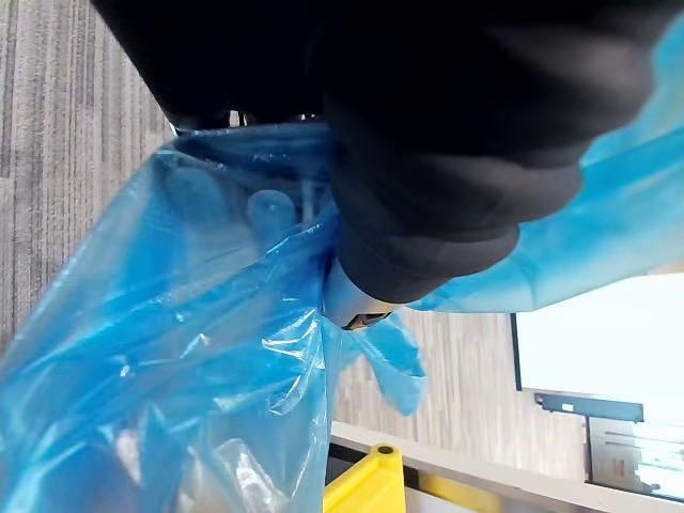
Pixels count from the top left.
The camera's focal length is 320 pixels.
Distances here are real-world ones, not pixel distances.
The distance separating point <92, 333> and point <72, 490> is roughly 6.6 cm.
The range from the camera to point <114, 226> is 11.8 cm.
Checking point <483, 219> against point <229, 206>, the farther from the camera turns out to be point <229, 206>.
